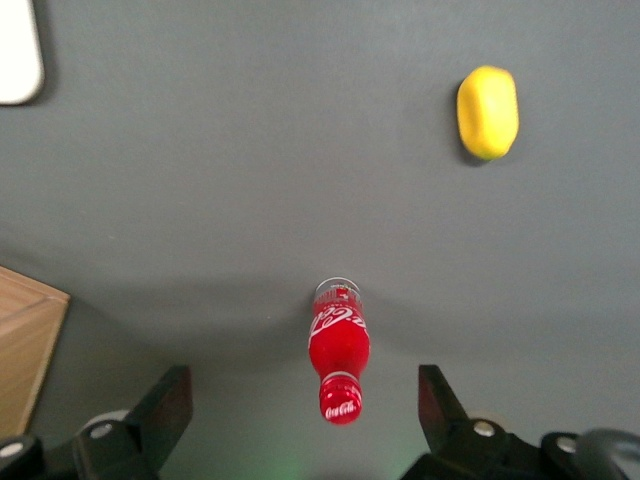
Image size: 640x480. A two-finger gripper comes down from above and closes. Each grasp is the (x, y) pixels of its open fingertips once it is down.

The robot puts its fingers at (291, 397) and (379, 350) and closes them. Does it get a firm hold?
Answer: Yes

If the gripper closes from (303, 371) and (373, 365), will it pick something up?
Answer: Yes

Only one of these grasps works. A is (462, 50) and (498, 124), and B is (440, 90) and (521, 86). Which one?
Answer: B

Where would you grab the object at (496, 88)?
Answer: [[440, 130], [525, 102]]

